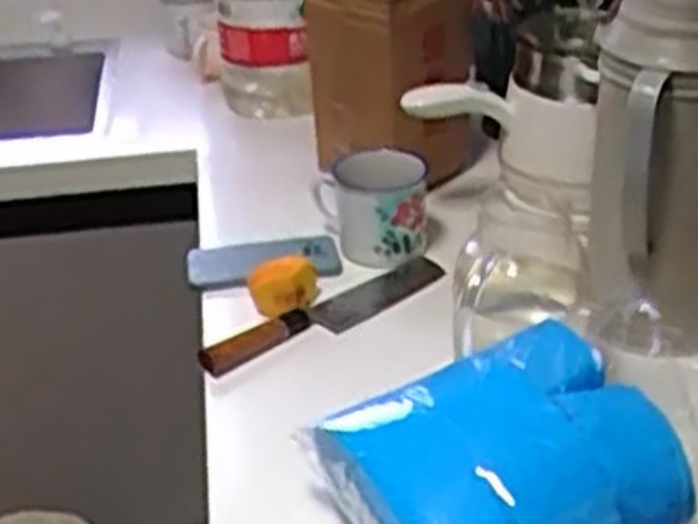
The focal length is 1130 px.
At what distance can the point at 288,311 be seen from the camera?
113.8cm

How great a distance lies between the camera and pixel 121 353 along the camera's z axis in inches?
69.24

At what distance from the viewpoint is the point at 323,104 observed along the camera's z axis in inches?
54.93

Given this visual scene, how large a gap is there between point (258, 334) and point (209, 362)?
0.06 meters

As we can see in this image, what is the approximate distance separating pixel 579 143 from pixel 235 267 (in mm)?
399

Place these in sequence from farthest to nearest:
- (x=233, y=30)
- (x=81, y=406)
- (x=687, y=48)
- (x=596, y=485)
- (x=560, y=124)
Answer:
(x=81, y=406)
(x=233, y=30)
(x=560, y=124)
(x=687, y=48)
(x=596, y=485)

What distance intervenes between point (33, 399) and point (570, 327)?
117.5cm

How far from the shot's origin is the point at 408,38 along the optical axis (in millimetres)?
1324

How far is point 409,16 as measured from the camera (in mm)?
1308

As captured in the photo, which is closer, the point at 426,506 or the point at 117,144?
the point at 426,506

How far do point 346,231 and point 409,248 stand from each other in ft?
0.26

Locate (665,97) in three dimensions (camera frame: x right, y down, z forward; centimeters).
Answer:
(27.9, -14.6, 98.9)

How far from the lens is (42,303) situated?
5.745 ft

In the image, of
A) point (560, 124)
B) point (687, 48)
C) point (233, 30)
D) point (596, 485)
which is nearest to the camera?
point (596, 485)

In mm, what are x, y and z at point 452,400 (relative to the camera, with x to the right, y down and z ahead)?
(79, 106, 856)

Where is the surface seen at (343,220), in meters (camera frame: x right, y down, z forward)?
(-0.006, -0.046, 1.282)

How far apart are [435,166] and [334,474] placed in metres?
0.56

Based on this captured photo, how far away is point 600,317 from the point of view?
100.5 cm

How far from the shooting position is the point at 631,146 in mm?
1007

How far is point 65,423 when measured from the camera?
1.86 metres

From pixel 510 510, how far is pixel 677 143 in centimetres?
42.2

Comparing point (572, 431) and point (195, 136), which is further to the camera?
point (195, 136)

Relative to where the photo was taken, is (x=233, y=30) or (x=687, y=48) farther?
(x=233, y=30)
